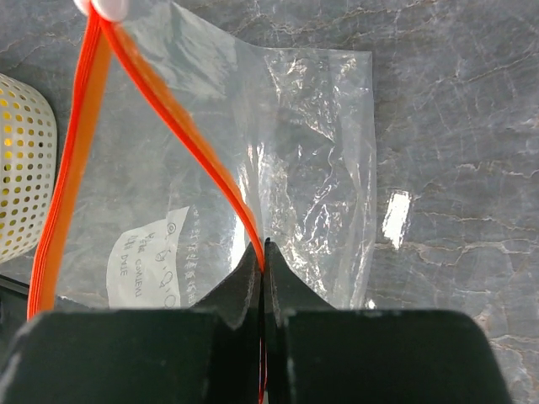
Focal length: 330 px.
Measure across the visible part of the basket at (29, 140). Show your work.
Actual span: about 17.8 cm
Edges: (28, 86), (28, 250)
Apparent span = 250 - 86 = 164 px
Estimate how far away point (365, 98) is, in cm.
26.6
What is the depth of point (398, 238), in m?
0.271
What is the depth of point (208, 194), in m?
0.318
